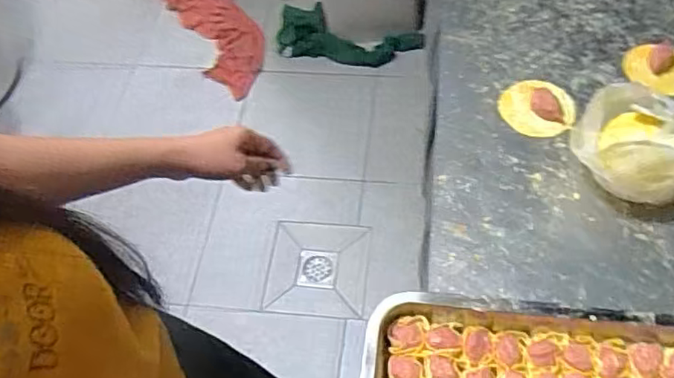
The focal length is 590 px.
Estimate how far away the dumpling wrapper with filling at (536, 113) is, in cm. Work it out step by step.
Edges: (496, 109), (575, 109)
True span: about 9.5 cm
Span in the image = 575 - 496 = 79 px
Depth = focal length * true span / span in the image = 590 * 9.5 / 79 = 70.9 cm
